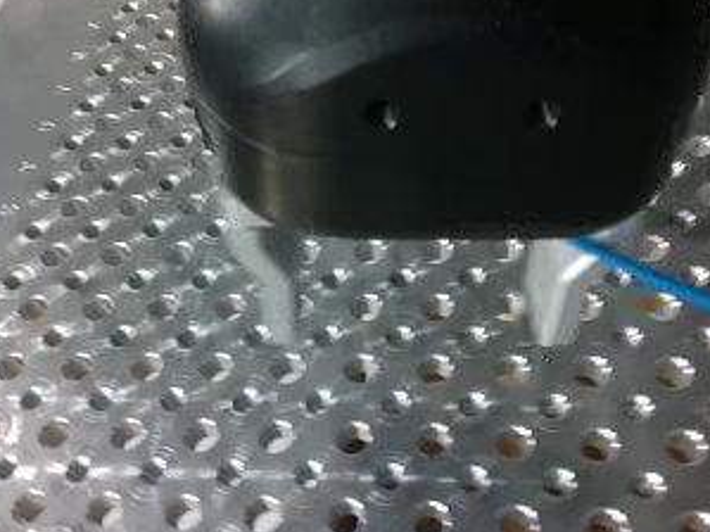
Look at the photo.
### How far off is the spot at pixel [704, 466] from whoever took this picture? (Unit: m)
Looking through the camera, the spot at pixel [704, 466] is about 0.167 meters away.

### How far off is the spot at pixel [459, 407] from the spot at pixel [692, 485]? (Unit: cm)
Measured point to point, the spot at pixel [692, 485] and the spot at pixel [459, 407] are 5.7 centimeters apart.

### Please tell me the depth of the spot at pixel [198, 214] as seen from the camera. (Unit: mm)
From where the picture was taken, the spot at pixel [198, 214] is about 233 millimeters away.

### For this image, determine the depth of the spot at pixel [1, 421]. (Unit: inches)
Measured from the camera, the spot at pixel [1, 421] is 7.8 inches away.

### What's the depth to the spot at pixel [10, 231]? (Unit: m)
The depth of the spot at pixel [10, 231] is 0.239 meters.

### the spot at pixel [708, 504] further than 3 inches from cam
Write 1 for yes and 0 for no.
1

